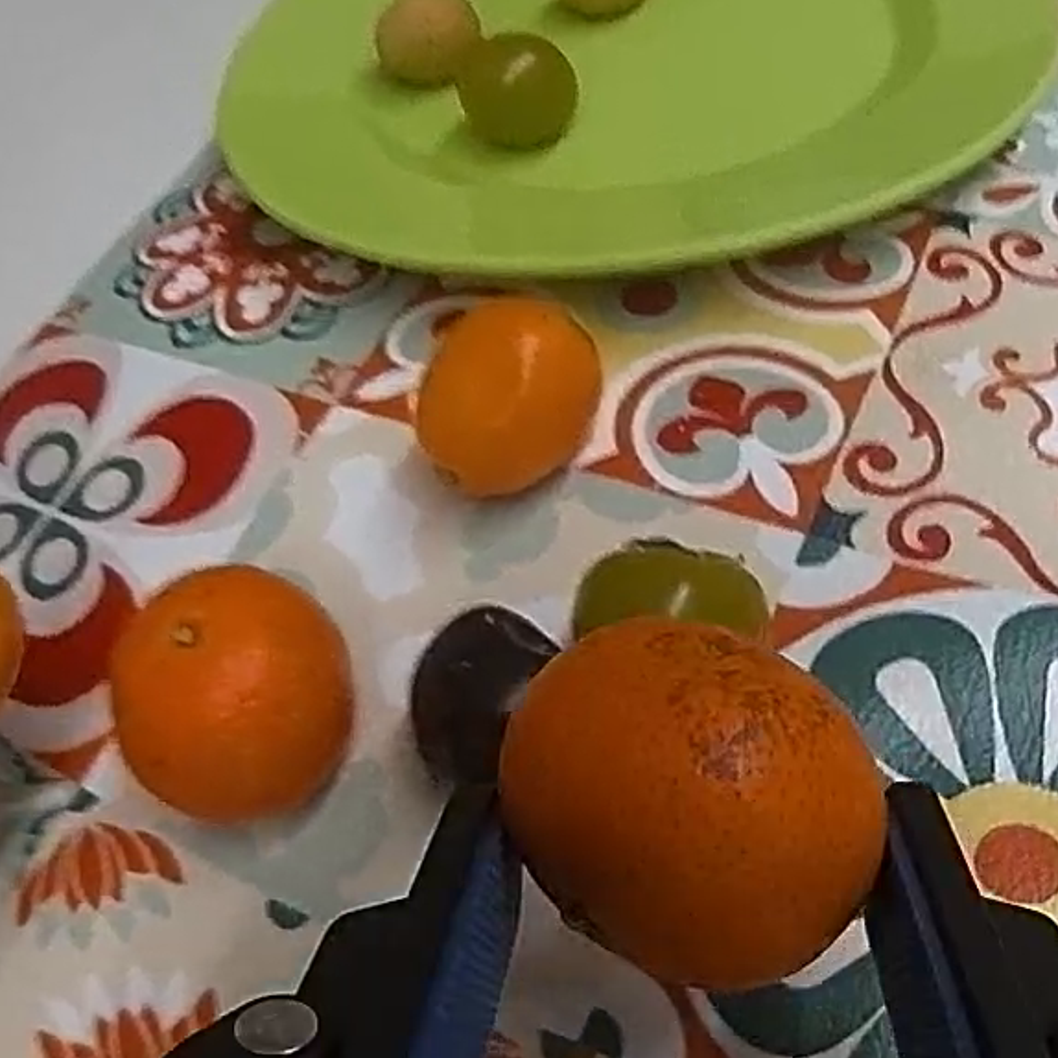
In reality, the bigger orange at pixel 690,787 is 4cm wide.
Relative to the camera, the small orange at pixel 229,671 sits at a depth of 15cm.
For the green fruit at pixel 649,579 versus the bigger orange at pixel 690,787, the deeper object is the green fruit.
